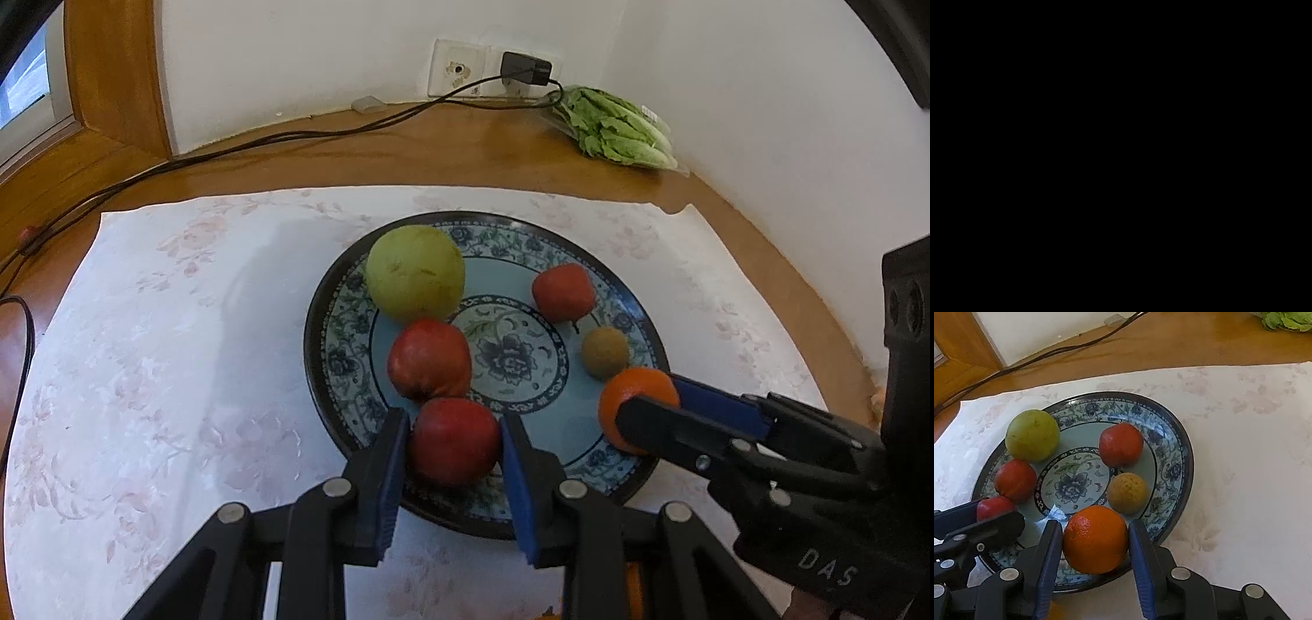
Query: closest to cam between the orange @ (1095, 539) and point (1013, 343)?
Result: the orange @ (1095, 539)
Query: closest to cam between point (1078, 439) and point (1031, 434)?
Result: point (1031, 434)
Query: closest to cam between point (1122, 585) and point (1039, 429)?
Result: point (1122, 585)
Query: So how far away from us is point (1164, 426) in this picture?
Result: approximately 18.4 centimetres
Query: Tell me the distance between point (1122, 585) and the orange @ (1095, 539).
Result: approximately 4.2 centimetres
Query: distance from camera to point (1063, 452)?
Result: approximately 20.9 centimetres
